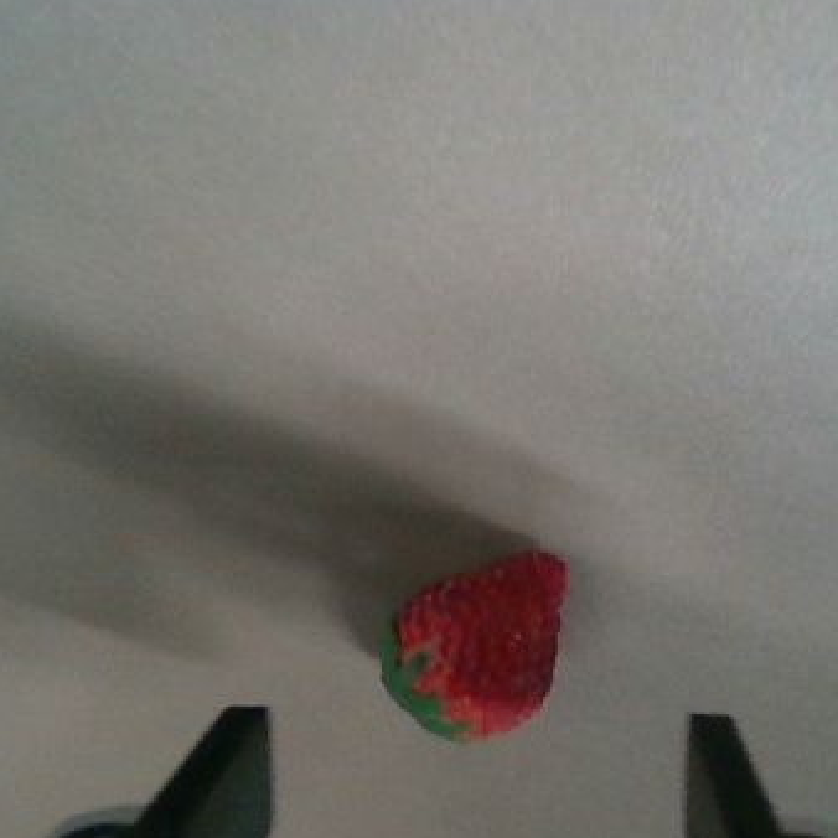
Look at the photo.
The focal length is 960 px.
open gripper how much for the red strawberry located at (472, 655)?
approx. 3.0 cm
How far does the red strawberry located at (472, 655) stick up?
approx. 2.2 cm
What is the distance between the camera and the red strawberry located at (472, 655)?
approx. 17.4 cm
